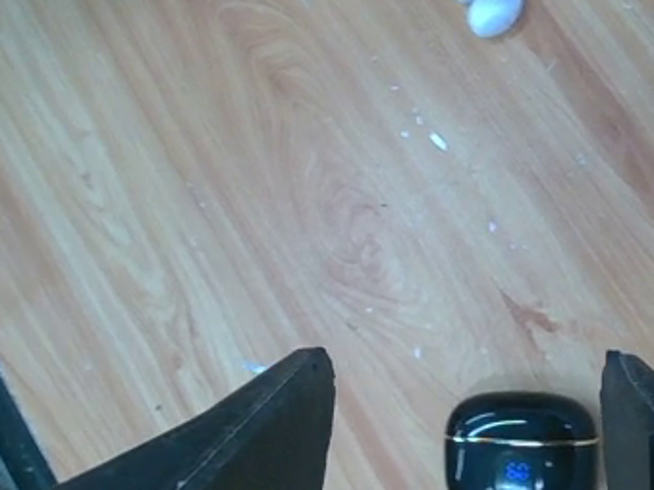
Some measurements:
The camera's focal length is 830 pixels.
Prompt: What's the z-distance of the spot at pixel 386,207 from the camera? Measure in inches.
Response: 12.4 in

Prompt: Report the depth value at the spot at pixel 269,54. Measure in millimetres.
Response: 340 mm

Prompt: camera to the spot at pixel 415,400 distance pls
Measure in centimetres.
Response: 30.7 cm

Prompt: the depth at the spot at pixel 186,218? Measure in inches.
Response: 13.8 in

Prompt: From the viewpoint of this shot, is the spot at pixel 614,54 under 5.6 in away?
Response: no

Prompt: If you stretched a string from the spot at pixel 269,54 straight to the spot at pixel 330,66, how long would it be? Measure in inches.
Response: 1.1 in

